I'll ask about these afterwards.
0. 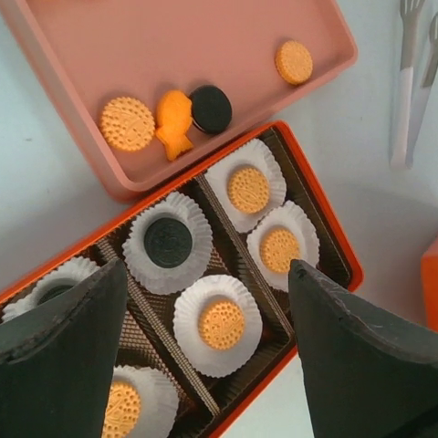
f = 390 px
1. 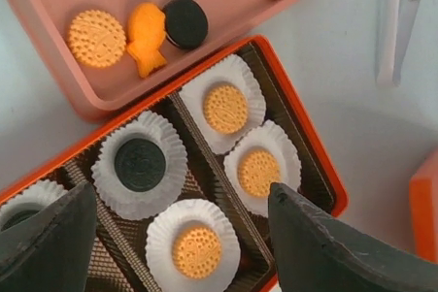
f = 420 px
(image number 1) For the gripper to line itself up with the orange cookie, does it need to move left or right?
left

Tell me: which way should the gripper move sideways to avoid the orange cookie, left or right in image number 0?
right

